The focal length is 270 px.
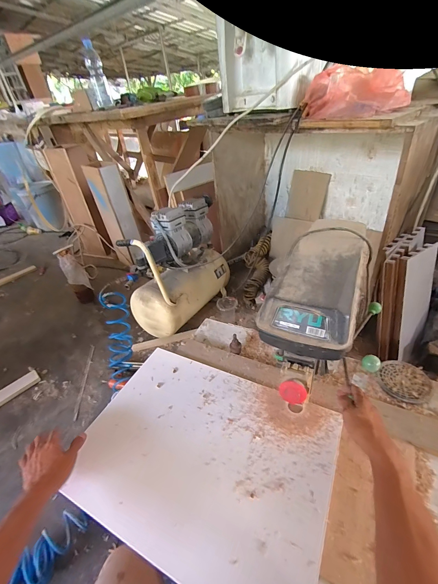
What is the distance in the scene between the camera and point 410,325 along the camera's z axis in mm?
912

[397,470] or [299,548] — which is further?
[299,548]

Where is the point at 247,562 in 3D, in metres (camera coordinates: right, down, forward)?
(0.046, 0.435, 0.440)

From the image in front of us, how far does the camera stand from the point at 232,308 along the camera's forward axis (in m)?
1.200

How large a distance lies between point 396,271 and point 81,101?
4.891 feet

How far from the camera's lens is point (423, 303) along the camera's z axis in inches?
35.96

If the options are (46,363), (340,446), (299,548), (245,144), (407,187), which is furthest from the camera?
(245,144)

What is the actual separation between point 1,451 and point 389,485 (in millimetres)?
1077

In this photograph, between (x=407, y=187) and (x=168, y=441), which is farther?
(x=407, y=187)

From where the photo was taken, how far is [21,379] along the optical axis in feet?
3.546

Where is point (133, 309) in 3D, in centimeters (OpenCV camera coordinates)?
(-34.5, 6.9, 110.1)

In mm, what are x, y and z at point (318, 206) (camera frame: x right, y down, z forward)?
(459, -395, 1266)

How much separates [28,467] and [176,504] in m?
0.294

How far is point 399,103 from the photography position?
0.741 m

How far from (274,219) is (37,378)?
1279 millimetres

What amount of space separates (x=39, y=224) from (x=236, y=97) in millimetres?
1976

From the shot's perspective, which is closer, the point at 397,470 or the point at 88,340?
the point at 397,470

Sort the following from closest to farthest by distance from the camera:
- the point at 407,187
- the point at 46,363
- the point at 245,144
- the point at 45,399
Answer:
the point at 407,187 < the point at 45,399 < the point at 46,363 < the point at 245,144

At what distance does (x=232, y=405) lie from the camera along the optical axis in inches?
25.89

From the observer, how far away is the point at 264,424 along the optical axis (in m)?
0.611

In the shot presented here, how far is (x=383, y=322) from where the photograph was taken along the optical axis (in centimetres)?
87.9

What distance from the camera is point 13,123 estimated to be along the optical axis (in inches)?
76.53

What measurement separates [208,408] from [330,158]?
3.633ft
